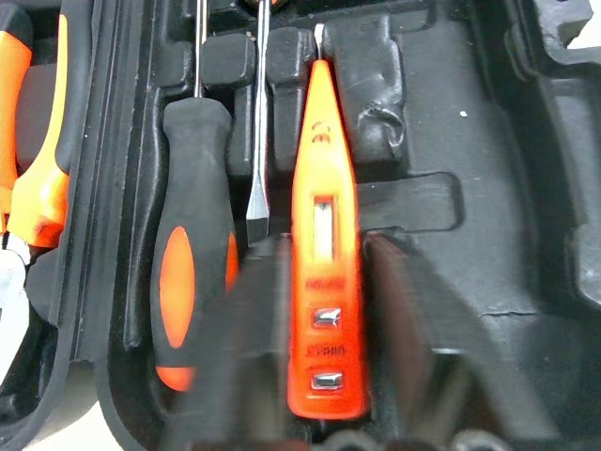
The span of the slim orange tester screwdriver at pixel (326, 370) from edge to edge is 1.6cm.
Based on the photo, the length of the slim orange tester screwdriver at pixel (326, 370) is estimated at 10.2cm.
